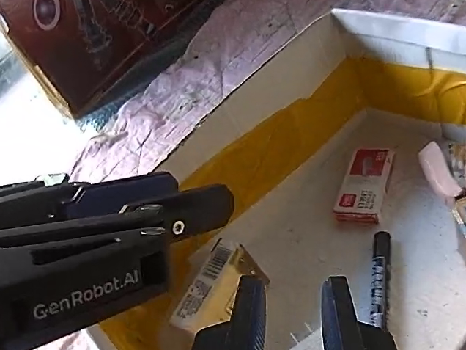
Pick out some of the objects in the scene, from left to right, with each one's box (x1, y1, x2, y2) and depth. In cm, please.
1. red white small box: [333, 148, 395, 224], 35.8 cm
2. black marker pen: [369, 231, 391, 329], 32.6 cm

